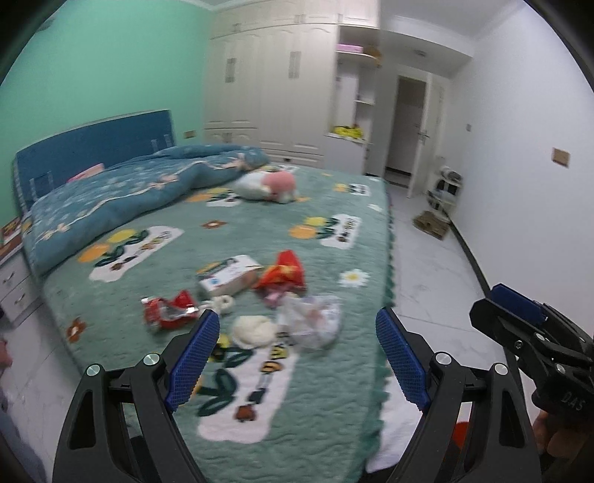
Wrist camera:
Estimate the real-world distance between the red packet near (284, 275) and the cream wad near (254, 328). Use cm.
About 12.5 centimetres apart.
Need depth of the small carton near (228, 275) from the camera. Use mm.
It's 466 millimetres away.
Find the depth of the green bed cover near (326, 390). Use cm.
Estimated at 29.1 centimetres.
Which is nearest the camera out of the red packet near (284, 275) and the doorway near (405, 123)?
The red packet is in front.
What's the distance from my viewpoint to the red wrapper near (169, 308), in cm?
About 37.0 centimetres from the camera.
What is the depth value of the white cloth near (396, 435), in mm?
603 millimetres from the camera.
